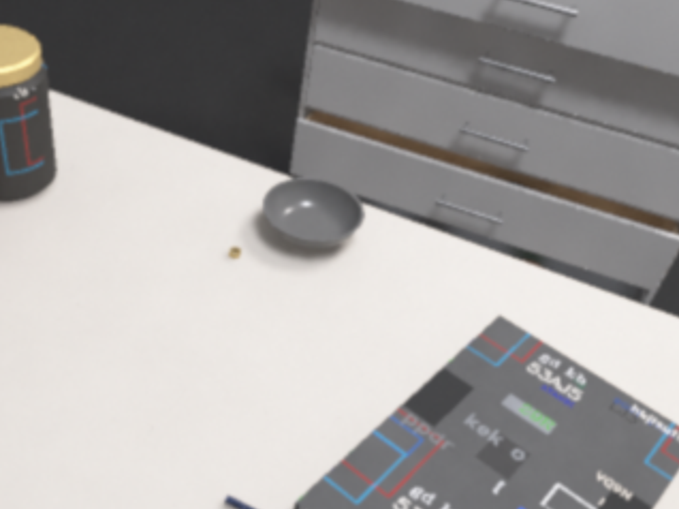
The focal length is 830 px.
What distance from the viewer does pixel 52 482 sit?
1.609ft

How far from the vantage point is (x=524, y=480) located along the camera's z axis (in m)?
0.532

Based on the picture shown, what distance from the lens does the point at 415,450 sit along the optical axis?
0.537 metres

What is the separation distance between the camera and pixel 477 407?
0.573 meters

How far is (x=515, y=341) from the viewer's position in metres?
0.630

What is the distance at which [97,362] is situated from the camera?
568 millimetres

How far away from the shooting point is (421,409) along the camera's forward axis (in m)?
0.564

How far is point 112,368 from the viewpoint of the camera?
0.566 metres
